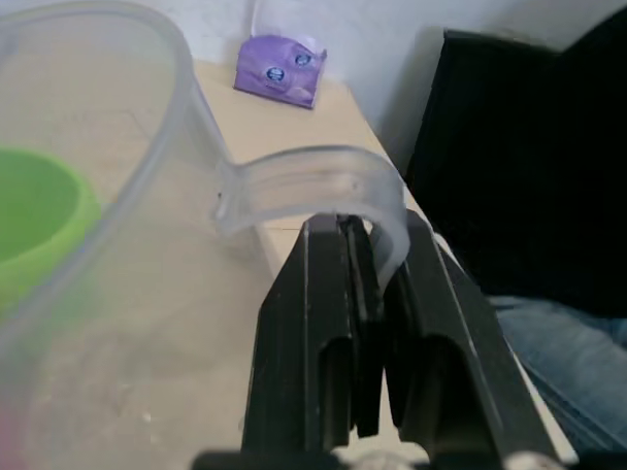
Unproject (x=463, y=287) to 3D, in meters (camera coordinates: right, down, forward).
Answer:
(0.024, 0.008, 0.064)

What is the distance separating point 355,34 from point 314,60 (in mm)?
112

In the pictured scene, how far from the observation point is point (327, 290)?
6.2 centimetres

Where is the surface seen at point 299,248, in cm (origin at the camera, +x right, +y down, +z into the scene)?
(-0.2, 0.2, 6.9)

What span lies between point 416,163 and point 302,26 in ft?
1.18

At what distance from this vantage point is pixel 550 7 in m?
0.79

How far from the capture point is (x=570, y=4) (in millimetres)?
794

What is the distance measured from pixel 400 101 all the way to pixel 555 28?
348 mm

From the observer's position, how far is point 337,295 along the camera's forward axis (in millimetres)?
62

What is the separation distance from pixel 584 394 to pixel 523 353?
0.383ft

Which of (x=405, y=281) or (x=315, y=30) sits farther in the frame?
(x=315, y=30)

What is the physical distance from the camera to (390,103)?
827mm

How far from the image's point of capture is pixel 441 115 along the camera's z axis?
0.80 metres

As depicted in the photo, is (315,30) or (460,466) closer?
(460,466)

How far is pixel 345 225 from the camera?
7.5 cm

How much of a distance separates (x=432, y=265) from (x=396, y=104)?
32.57 inches

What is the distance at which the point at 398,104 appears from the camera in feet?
2.73

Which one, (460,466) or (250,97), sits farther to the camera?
(250,97)

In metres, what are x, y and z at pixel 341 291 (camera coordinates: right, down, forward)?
(0.004, 0.009, 0.062)

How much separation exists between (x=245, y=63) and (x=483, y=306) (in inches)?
24.95

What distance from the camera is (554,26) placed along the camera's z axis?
0.81 m
